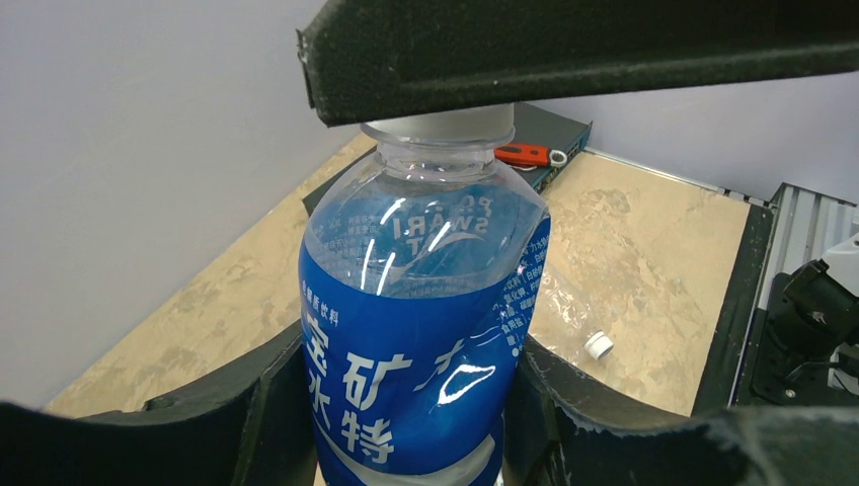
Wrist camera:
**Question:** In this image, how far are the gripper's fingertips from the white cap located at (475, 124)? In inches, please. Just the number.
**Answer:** 3

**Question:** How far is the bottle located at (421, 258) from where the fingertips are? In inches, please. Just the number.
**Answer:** 3

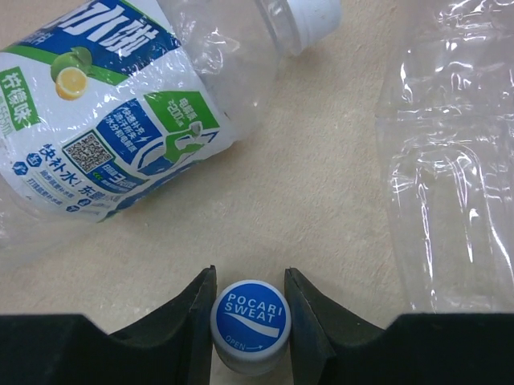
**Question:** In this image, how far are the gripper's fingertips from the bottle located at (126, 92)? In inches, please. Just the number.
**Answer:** 3

